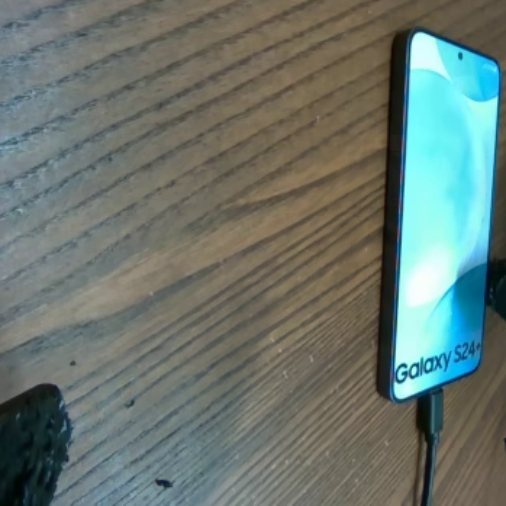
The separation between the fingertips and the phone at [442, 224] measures 14.1cm.
